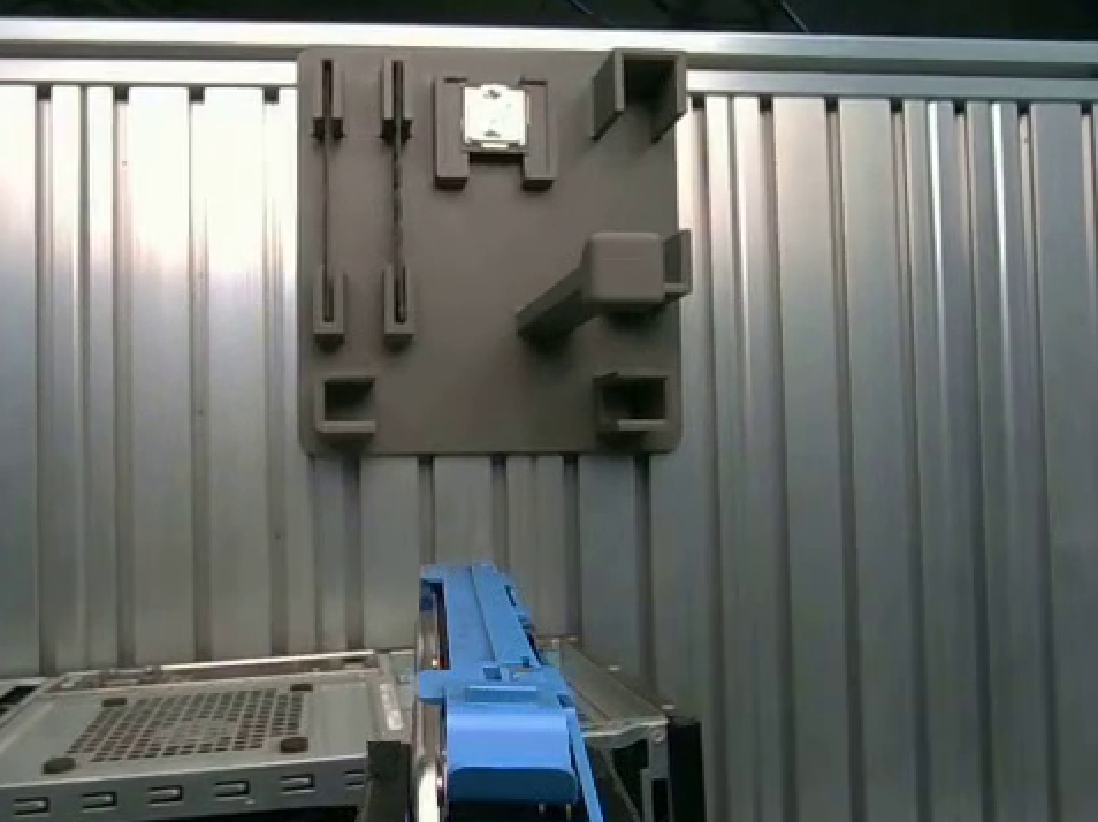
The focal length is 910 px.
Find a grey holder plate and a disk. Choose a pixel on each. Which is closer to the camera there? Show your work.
Grey holder plate: at (489, 249), depth ≈ 48.7 cm
Disk: at (493, 751), depth ≈ 10.9 cm
Compare the depths: 10.9 < 48.7
Answer: disk
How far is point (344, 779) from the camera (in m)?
0.310
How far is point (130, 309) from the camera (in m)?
0.479
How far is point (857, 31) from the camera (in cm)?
138.8
